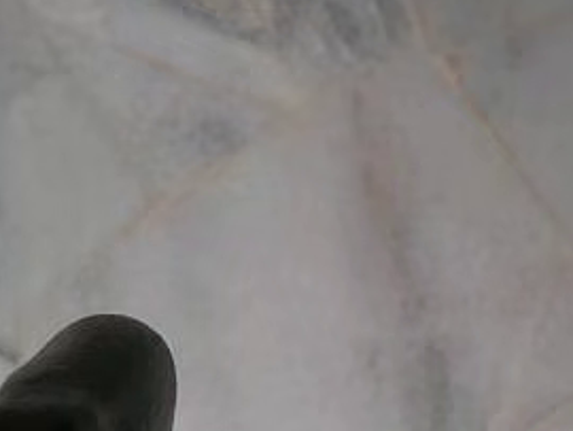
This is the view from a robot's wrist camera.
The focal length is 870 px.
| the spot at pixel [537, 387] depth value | 59.2 cm. |
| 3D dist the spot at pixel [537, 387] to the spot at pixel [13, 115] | 46.5 cm. |
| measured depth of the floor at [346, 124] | 66.1 cm. |
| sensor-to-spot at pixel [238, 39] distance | 69.4 cm. |
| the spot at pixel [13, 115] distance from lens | 74.4 cm. |
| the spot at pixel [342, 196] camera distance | 65.5 cm. |
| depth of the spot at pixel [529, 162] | 61.6 cm. |
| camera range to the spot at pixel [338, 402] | 63.5 cm. |
